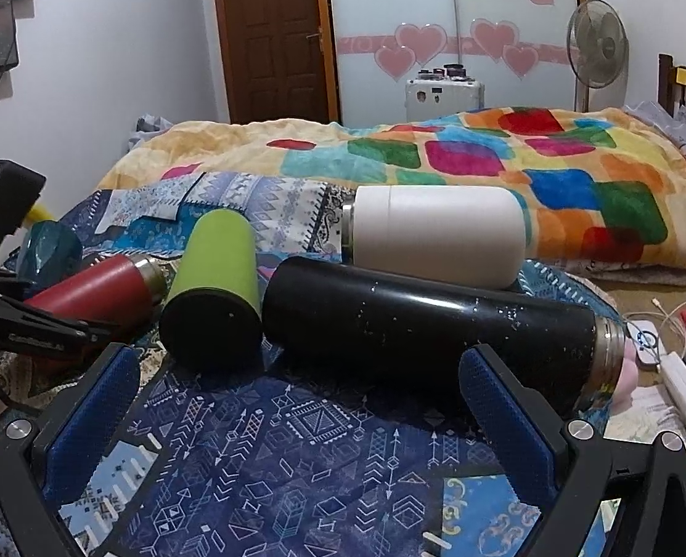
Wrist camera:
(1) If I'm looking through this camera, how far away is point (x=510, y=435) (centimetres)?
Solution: 8.4
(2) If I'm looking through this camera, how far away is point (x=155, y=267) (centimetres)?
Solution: 28.0
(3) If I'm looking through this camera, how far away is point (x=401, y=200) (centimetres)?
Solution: 27.7
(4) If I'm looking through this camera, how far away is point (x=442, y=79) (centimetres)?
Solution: 158.0
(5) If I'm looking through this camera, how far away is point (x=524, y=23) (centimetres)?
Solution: 157.8
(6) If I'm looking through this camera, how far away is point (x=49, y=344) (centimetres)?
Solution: 16.4
